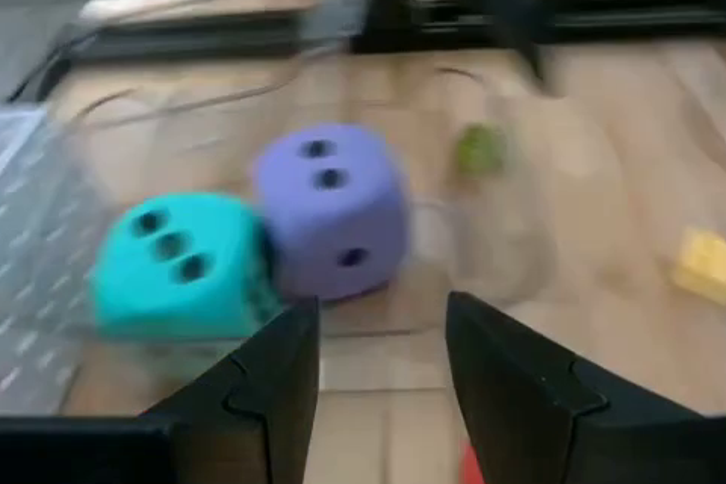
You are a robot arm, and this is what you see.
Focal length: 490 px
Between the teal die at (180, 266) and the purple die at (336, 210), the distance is 3.3 inches.
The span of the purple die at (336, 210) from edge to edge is 3.1 inches.
